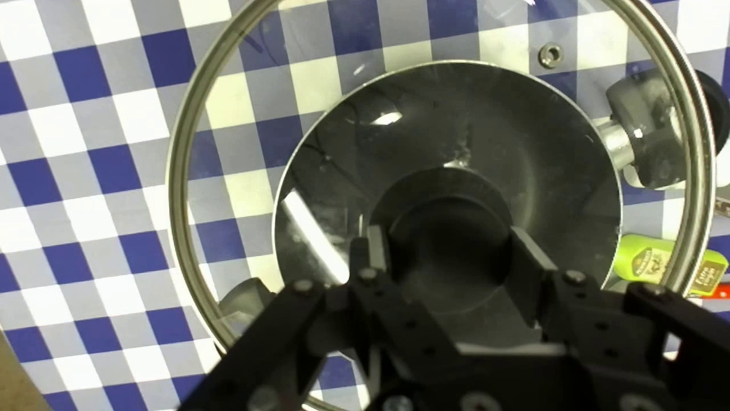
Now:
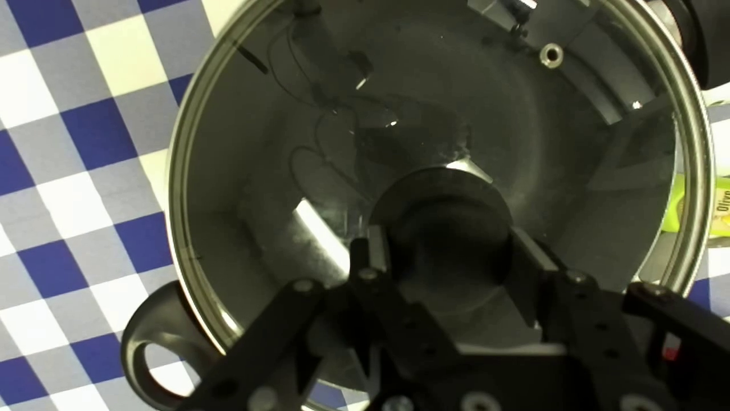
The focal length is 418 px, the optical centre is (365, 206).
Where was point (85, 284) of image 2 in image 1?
[166, 267]
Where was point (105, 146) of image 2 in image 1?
[199, 165]
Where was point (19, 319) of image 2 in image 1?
[110, 287]
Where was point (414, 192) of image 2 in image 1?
moved
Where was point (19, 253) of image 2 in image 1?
[120, 237]
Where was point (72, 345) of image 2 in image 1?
[146, 312]
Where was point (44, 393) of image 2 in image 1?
[118, 347]
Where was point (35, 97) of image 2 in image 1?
[153, 123]
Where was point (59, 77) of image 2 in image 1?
[174, 110]
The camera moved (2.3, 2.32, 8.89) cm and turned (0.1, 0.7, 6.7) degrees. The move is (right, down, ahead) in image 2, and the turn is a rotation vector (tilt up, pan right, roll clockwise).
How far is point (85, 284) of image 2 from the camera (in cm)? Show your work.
Match in image 1: (166, 267)
Lens distortion: small
With the camera's turn undone = (166, 267) rotated by (-0.1, -0.7, -6.7) degrees = (168, 291)
Disparity in x = 168 - 85 = 83 px
Pixels from centre = 168 - 365 = -197 px
Depth = (focal length * move right - pixels from centre * move ahead) / disparity = (418 * 2.3 - (-197) * 8.89) / 83 = (961.4 - (-1751.33)) / 83 = 2712.73 / 83 = 32.7 cm
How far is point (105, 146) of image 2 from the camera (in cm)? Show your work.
Match in image 1: (199, 165)
Lens distortion: small
With the camera's turn undone = (199, 165) rotated by (-0.1, -0.7, -6.7) degrees = (189, 186)
Disparity in x = 189 - 105 = 84 px
Pixels from centre = 189 - 365 = -176 px
Depth = (focal length * move right - pixels from centre * move ahead) / disparity = (418 * 2.3 - (-176) * 8.89) / 84 = (961.4 - (-1564.64)) / 84 = 2526.04 / 84 = 30.1 cm
